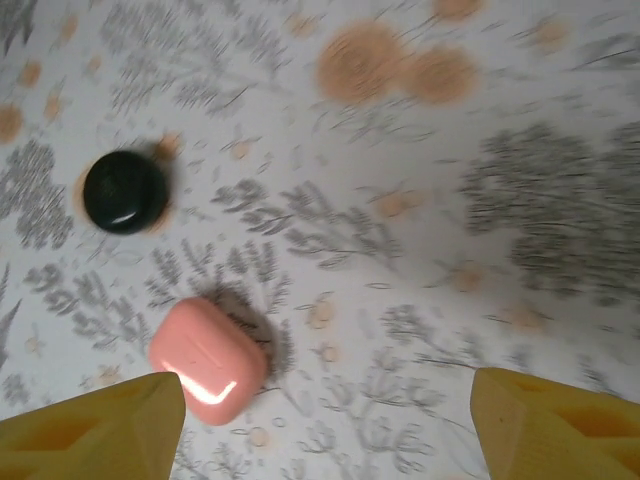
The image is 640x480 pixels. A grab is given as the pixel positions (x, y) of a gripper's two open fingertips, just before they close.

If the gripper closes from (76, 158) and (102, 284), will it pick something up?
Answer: No

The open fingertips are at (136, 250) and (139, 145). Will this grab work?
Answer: Yes

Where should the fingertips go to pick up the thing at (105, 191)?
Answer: [[113, 253], [152, 140]]

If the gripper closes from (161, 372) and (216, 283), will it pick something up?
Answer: Yes

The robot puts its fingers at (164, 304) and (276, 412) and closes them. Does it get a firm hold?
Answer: Yes

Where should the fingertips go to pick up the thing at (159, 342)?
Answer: [[184, 400], [251, 306]]

